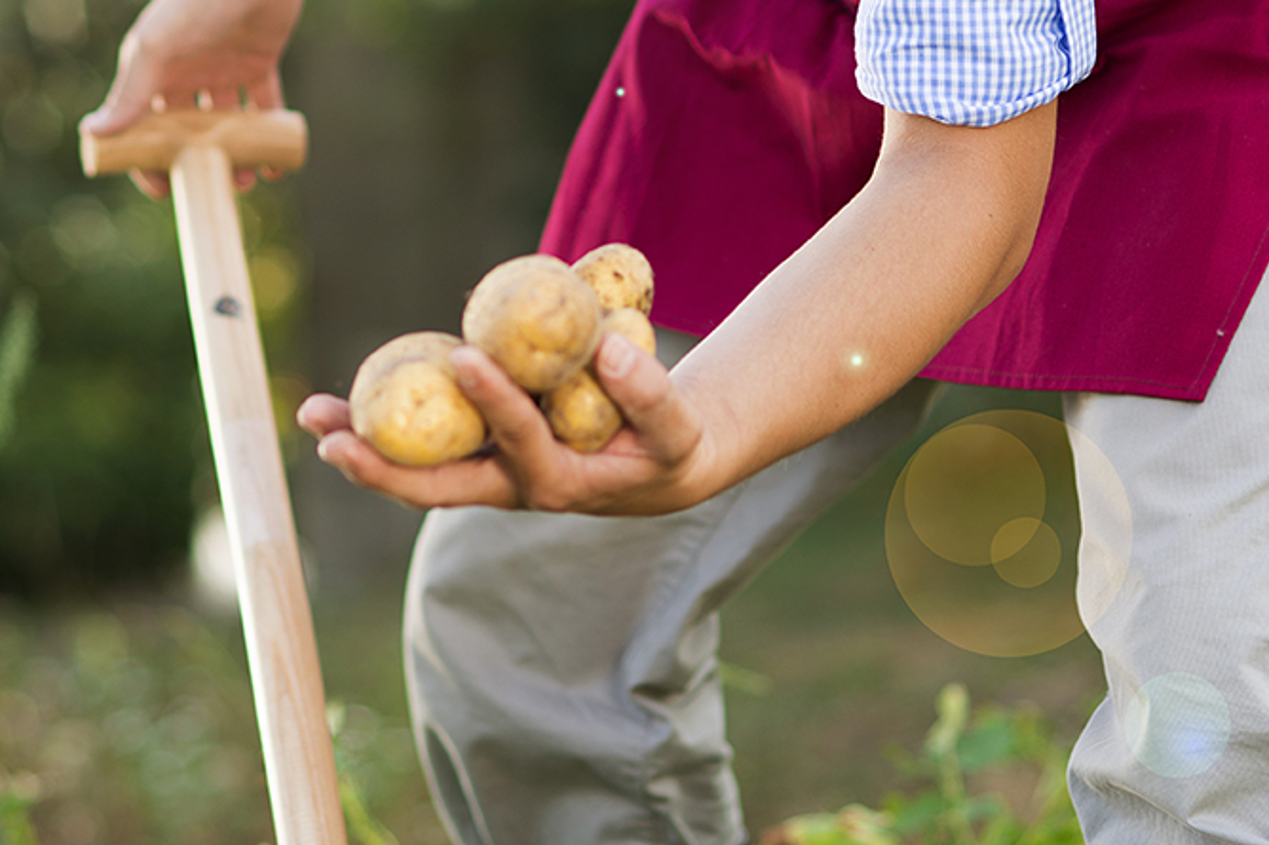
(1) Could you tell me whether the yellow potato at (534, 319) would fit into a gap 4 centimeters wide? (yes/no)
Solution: No
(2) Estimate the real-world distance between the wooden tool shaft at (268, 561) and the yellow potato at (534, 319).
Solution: 42.1 centimeters
